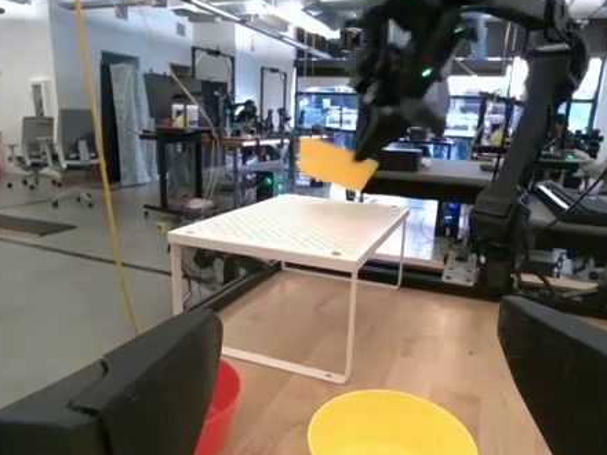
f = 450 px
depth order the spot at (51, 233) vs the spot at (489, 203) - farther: the spot at (51, 233)
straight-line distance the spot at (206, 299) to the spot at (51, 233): 13.5 ft
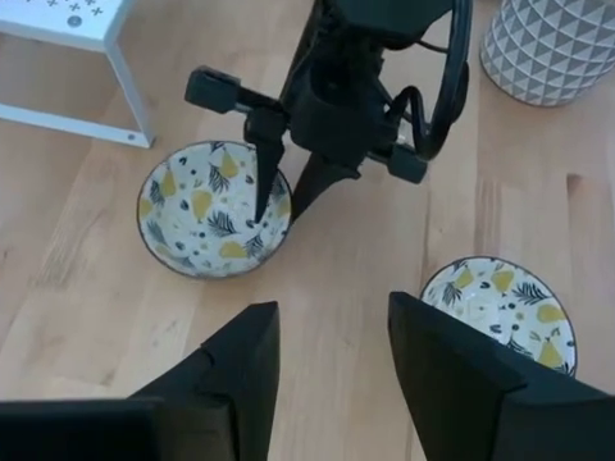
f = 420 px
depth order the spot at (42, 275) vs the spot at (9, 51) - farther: the spot at (9, 51)
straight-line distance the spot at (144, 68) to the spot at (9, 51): 0.5 ft
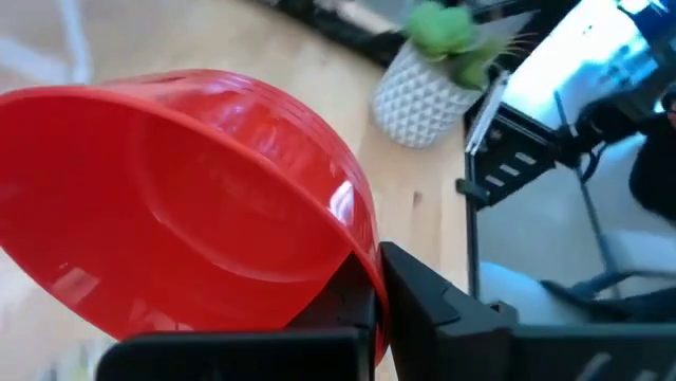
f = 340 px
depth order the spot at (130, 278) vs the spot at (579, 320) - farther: the spot at (579, 320)
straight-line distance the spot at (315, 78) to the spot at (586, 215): 7.6 ft
